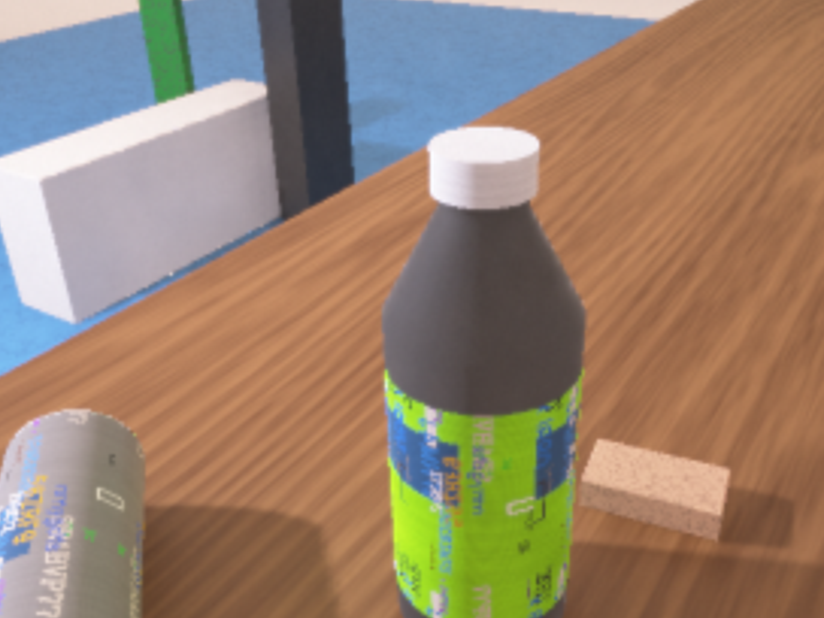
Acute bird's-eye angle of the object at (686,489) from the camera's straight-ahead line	65°
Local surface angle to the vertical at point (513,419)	0°
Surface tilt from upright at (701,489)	89°
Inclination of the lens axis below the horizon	29°
